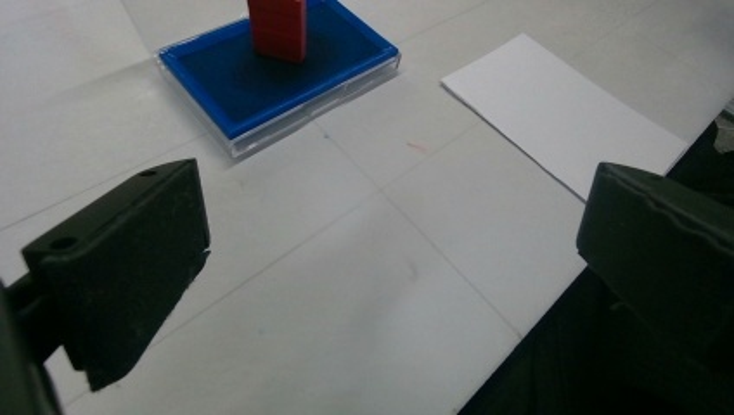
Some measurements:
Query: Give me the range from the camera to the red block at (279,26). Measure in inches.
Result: 8.8
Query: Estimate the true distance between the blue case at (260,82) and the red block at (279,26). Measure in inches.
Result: 1.4
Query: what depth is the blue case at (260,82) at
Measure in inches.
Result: 9.1
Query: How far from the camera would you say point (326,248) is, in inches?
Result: 7.7
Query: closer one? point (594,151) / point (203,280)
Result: point (203,280)
